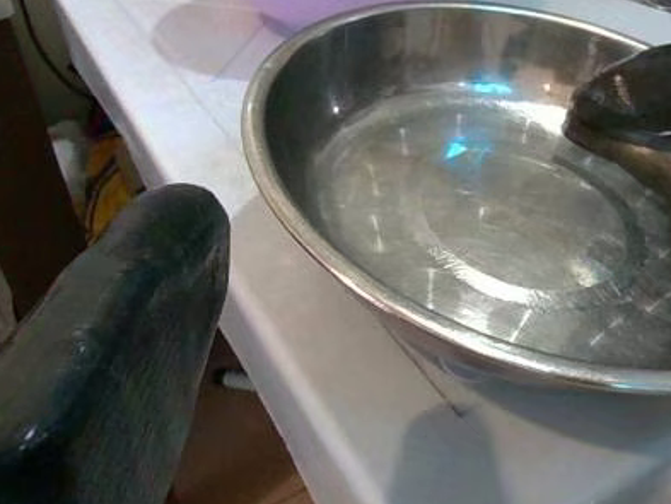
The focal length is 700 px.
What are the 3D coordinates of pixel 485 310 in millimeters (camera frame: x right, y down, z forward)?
(43, 16, 196)

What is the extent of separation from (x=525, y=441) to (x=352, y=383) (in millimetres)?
45

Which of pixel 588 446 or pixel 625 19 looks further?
pixel 625 19

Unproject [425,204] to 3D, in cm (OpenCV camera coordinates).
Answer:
(3.0, -1.6, 22.5)

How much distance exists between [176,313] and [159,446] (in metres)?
0.01

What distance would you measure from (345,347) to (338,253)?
0.148 ft

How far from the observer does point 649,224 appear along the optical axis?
0.709 feet

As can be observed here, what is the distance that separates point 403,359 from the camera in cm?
18.5

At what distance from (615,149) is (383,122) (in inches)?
3.31

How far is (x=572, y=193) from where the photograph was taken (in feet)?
0.75

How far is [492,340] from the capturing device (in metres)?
0.14

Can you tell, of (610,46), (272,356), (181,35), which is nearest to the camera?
(272,356)

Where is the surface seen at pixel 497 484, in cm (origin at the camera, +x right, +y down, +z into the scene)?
(3.7, 5.2, 15.7)

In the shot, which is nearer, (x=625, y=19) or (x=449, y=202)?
(x=449, y=202)

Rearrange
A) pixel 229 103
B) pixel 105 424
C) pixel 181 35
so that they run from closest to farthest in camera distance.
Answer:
pixel 105 424
pixel 229 103
pixel 181 35

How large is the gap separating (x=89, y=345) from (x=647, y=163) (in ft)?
0.70

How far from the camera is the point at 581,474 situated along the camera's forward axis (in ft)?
0.52

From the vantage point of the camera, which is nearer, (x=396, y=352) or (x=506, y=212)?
(x=396, y=352)

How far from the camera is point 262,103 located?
198mm

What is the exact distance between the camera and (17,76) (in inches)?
18.34

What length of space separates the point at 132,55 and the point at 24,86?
0.17m

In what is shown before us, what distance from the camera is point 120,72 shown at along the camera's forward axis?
0.33 meters

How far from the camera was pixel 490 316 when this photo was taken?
0.634ft
